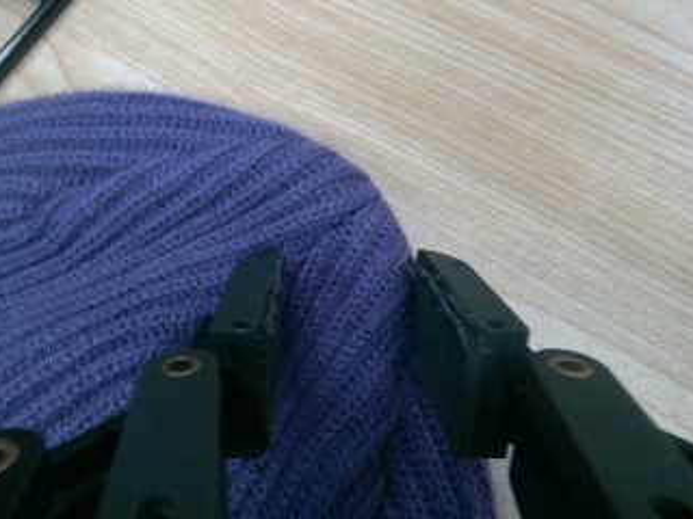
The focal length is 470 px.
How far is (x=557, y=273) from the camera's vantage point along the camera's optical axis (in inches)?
4.80

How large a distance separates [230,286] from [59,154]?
6.7 cm

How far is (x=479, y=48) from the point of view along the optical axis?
13.9 cm

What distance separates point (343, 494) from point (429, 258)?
0.05 m

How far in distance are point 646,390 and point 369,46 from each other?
0.12 meters

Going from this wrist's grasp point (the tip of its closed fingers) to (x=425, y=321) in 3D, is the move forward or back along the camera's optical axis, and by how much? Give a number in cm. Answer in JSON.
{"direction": "back", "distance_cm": 2.2}

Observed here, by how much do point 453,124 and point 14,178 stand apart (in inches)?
4.54

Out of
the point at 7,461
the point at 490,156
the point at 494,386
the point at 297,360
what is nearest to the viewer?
the point at 7,461

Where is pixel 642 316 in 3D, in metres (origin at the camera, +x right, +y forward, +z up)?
(0.071, 0.119, -0.014)

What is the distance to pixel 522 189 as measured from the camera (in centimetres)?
12.8

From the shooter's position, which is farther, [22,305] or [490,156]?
[490,156]

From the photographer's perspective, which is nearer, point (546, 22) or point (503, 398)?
point (503, 398)

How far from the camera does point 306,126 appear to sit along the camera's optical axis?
133 mm

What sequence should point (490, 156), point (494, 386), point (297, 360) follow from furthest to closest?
point (490, 156), point (297, 360), point (494, 386)

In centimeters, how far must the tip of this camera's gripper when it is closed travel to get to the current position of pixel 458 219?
3.6

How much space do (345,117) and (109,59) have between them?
0.08 metres

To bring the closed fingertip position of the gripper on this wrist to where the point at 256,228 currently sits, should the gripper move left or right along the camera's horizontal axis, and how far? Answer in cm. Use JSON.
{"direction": "left", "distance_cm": 1.9}

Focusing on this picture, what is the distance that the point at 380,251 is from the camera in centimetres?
10.0

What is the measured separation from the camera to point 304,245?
0.327ft

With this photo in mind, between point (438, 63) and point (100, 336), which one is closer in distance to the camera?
point (100, 336)

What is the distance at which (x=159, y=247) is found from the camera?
0.10 m

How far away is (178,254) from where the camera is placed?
0.330 ft

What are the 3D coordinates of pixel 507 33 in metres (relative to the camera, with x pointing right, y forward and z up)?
(0.047, 0.141, 0.066)

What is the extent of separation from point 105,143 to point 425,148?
8.4 cm

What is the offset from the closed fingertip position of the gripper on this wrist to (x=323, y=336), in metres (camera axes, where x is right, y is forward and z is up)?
(-0.004, -0.019, -0.009)

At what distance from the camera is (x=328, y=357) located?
0.09m

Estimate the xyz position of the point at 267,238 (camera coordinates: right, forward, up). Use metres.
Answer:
(-0.017, 0.101, 0.004)
